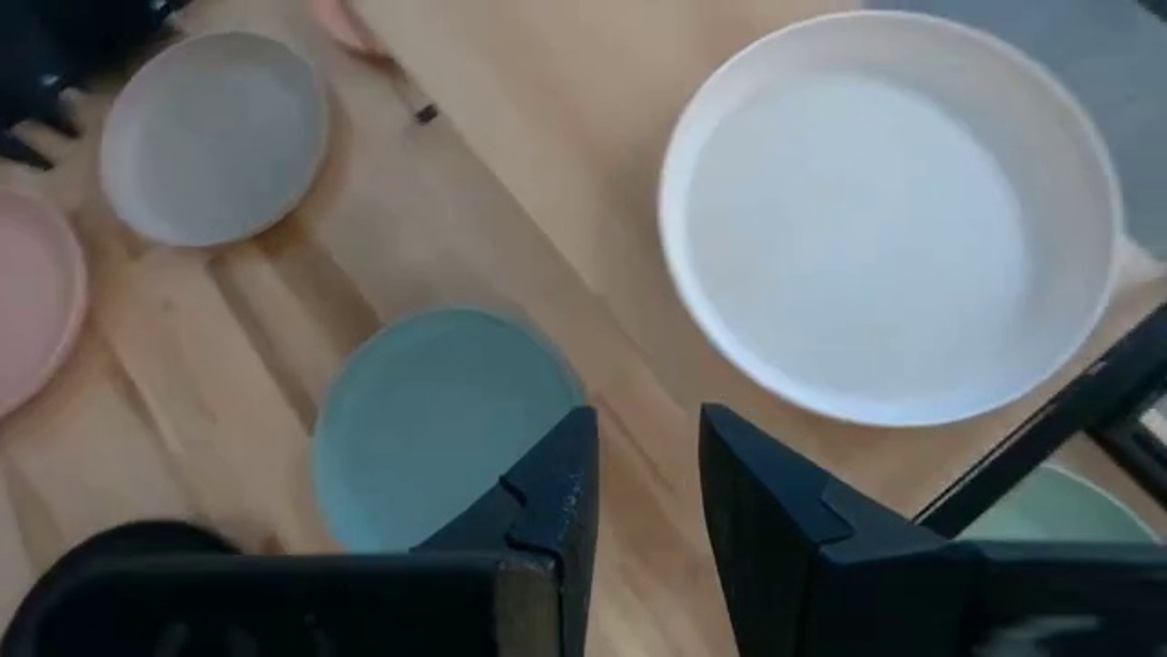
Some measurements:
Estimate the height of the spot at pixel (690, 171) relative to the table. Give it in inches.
0.6 inches
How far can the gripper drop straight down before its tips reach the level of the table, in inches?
5.9 inches
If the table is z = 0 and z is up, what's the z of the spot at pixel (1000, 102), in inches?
0.6 inches
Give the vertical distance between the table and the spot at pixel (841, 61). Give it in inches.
0.6 inches
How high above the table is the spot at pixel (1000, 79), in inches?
0.8 inches
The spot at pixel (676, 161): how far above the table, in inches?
0.8 inches
